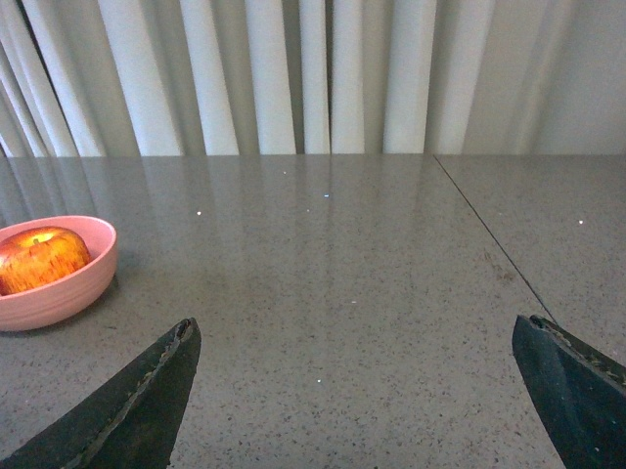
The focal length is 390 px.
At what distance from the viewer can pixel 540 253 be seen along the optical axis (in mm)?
415

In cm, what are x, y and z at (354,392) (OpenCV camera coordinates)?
(2.8, 10.4, 26.4)

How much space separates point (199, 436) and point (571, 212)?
503mm

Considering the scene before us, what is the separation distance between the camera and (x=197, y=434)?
23.9cm

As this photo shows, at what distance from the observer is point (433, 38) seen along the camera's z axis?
2.087 feet

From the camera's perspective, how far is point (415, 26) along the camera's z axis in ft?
1.977

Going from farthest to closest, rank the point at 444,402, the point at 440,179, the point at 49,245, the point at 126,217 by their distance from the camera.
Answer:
the point at 440,179
the point at 126,217
the point at 49,245
the point at 444,402

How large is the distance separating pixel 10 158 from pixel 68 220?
1.569 ft

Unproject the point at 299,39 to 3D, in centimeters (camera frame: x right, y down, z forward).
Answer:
(-2.2, -32.1, 62.1)

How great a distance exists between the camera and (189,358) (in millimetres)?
91

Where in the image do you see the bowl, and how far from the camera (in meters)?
(59, 294), 0.286 meters

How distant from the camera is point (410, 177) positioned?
0.608 meters

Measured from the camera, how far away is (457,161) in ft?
2.193

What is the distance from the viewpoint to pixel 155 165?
0.666m

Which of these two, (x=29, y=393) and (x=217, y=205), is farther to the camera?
(x=217, y=205)

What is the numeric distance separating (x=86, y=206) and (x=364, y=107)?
18.44 inches

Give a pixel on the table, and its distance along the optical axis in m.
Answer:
(489, 235), 0.447 m

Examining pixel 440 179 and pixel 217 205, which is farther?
pixel 440 179

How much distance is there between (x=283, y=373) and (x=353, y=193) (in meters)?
0.333
